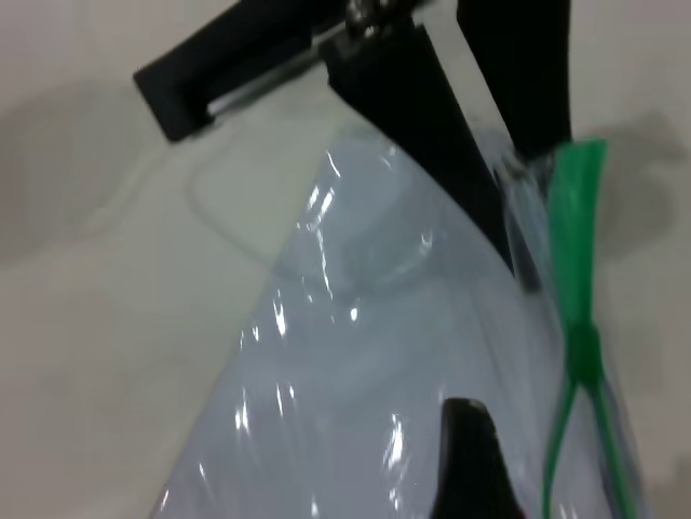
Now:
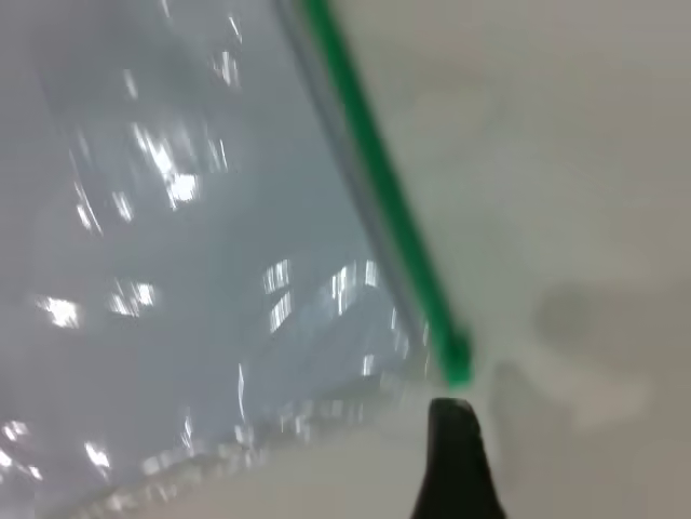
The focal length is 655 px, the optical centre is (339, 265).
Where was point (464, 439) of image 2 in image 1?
on the gripper
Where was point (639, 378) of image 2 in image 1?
out of view
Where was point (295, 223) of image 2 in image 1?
out of view
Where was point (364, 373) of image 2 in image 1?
out of view
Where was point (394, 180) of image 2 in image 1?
out of view
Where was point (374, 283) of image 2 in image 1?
out of view
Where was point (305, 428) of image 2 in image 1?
out of view
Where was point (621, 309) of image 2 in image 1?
out of view
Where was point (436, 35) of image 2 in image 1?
out of view
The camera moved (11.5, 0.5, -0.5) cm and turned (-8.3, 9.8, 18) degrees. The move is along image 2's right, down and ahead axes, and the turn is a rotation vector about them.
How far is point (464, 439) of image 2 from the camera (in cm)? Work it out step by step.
Same point in image 1: it moves with the camera, so can't triangulate
Estimated depth ≈ 10.7 cm
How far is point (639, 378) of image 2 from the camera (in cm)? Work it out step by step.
Same point in image 1: out of view, so can't triangulate
Estimated depth ≈ 23.2 cm
